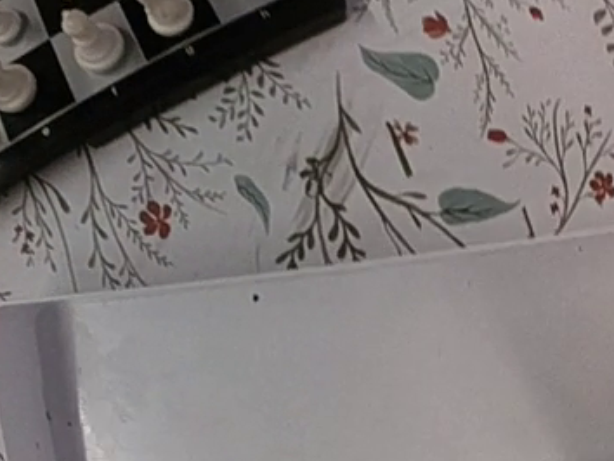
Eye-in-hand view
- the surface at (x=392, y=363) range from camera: 9in
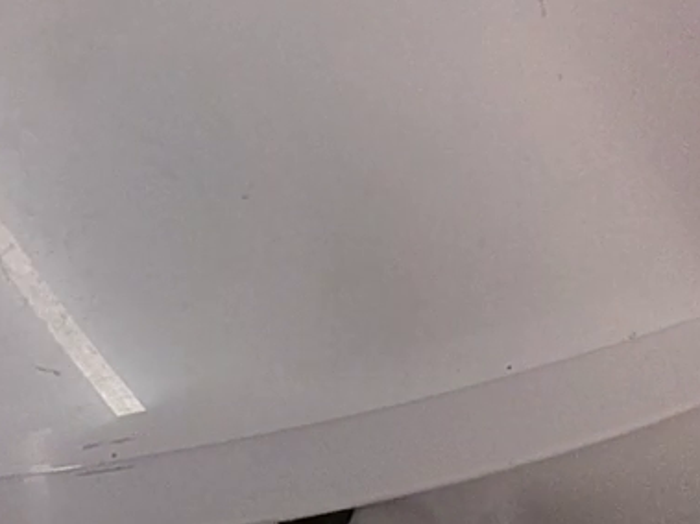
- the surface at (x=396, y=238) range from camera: 4in
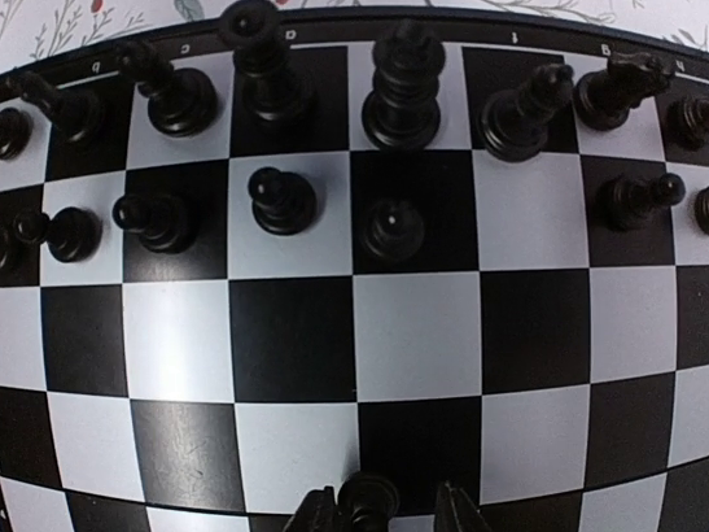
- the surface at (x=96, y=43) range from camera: 5in
